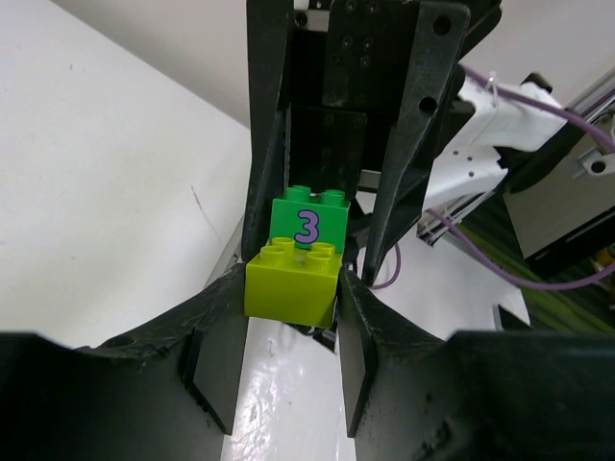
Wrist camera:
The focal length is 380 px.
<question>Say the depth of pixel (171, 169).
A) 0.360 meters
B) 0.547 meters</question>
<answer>B)</answer>
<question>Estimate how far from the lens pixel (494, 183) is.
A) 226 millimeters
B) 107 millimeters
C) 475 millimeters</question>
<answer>C)</answer>
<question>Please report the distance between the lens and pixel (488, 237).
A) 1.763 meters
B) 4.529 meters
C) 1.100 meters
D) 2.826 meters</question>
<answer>D)</answer>
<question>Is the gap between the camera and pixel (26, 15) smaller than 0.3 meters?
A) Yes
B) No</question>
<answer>B)</answer>
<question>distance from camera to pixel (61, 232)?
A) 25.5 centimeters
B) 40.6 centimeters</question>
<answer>B)</answer>
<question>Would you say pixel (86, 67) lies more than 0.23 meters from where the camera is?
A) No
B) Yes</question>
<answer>B)</answer>
